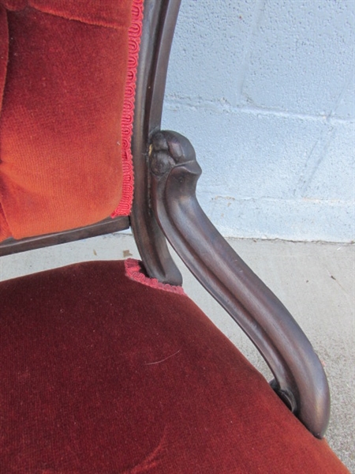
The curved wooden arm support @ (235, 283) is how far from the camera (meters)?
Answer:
0.566 m
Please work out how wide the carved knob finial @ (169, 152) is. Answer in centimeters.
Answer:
5.0 cm
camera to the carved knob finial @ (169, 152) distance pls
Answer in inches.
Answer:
21.8 in
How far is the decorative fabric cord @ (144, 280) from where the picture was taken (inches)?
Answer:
26.6 in
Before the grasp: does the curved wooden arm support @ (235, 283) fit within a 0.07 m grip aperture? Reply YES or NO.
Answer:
YES
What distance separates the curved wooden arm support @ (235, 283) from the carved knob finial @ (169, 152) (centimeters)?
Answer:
16.4 cm
